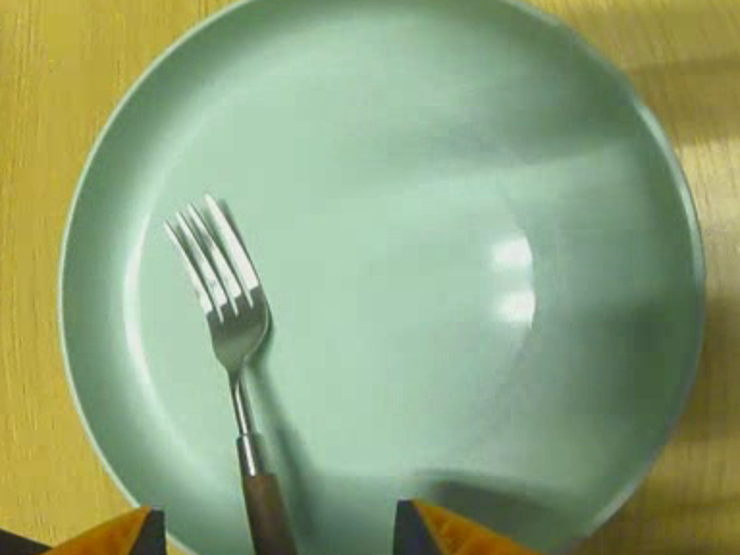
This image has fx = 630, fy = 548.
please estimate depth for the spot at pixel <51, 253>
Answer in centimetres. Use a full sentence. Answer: The spot at pixel <51, 253> has a depth from the camera of 23.8 cm.
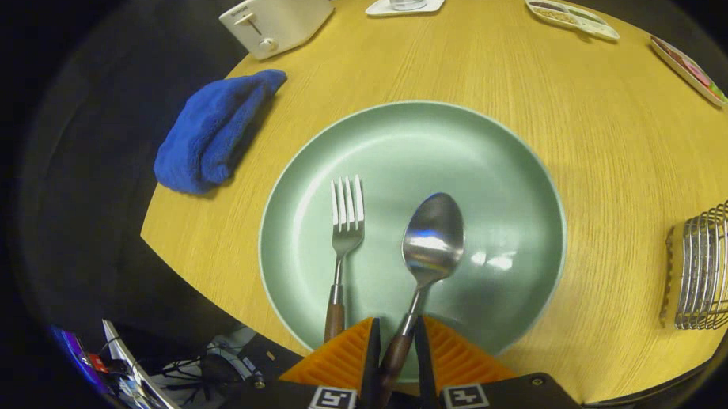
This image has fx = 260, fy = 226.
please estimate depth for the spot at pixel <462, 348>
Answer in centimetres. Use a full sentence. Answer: The spot at pixel <462, 348> has a depth from the camera of 8.3 cm.
